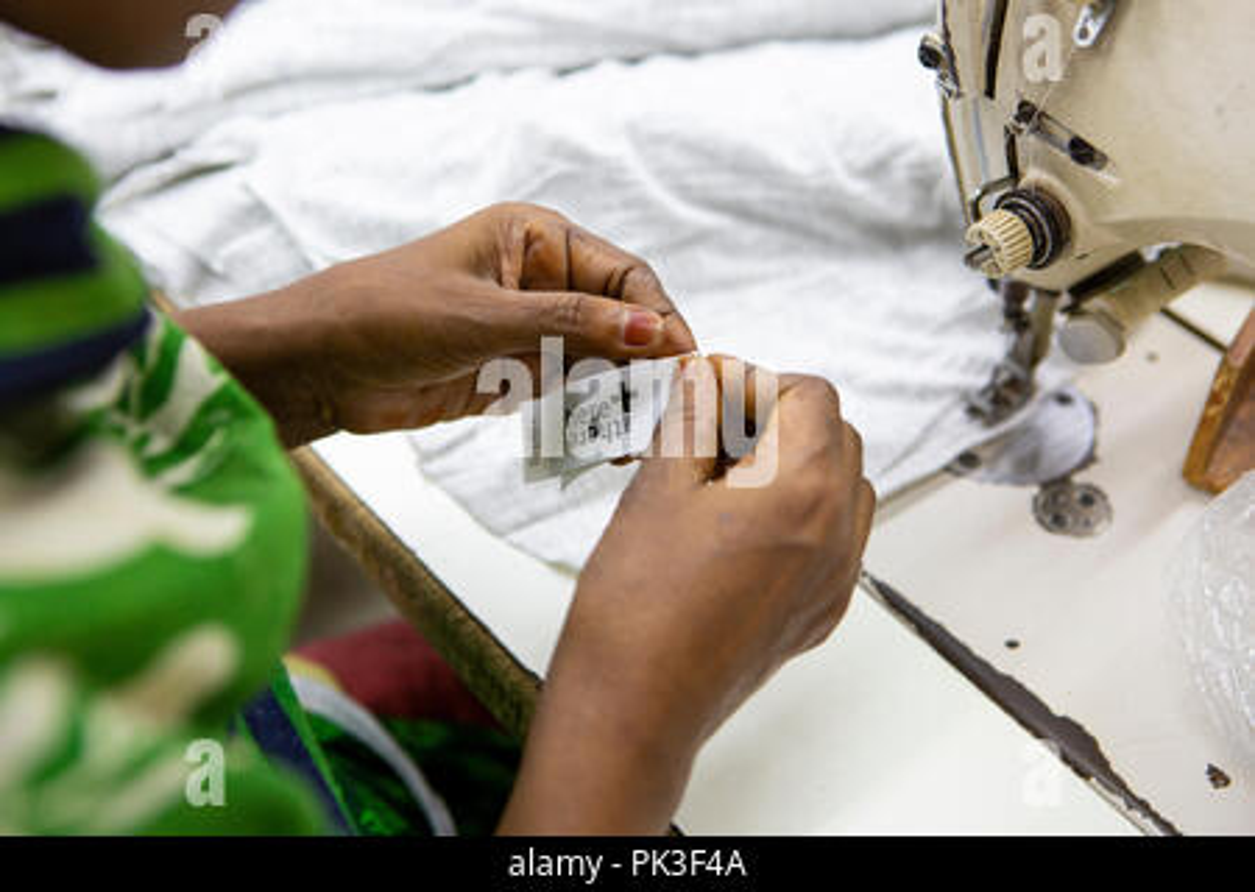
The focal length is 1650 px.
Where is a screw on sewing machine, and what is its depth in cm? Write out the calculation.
Location: (1072, 508)
Endpoints: (1033, 503), (1111, 514)
Size in the image = √((1111 − 1033)² + (514 − 503)²) = 79 px
True size ≈ 3.3 cm
Distance from the camera = focal length × true size / size in the image = 1650 × 3.3 / 79 = 68.9 cm
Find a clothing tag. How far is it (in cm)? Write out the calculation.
Location: (595, 419)
Endpoints: (525, 461), (679, 366)
Size in the image = √((679 − 525)² + (461 − 366)²) = 181 px
True size ≈ 6.4 cm
Distance from the camera = focal length × true size / size in the image = 1650 × 6.4 / 181 = 58.3 cm
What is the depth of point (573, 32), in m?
0.82
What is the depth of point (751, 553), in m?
0.51
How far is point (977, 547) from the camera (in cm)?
67.4
